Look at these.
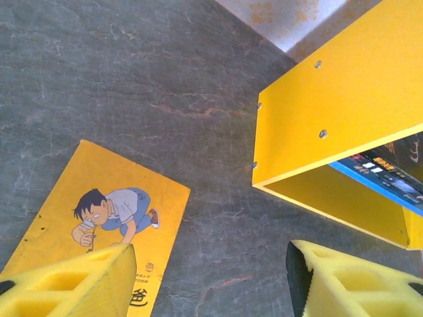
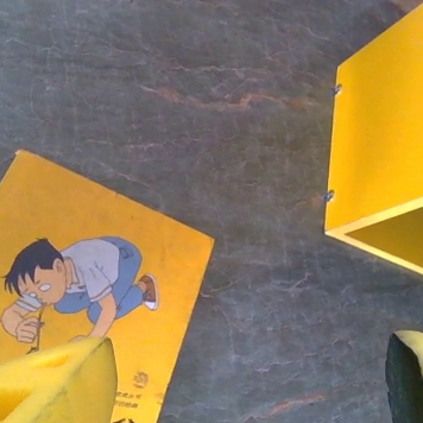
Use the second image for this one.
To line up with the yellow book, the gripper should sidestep left.
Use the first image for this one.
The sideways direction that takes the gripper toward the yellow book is left.
